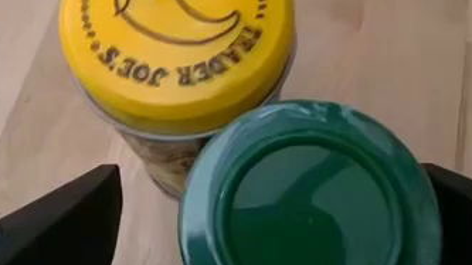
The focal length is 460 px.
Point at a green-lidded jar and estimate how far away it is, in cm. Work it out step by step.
Location: (309, 220)
Opposite edges: (180, 230), (440, 230)
Size in the image = 440 - 180 = 260 px
Actual size ≈ 4.3 cm
Distance from the camera = focal length * actual size / size in the image = 460 * 4.3 / 260 = 7.6 cm
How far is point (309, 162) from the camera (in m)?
0.080
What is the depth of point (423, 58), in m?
0.203
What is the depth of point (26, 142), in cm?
19.3
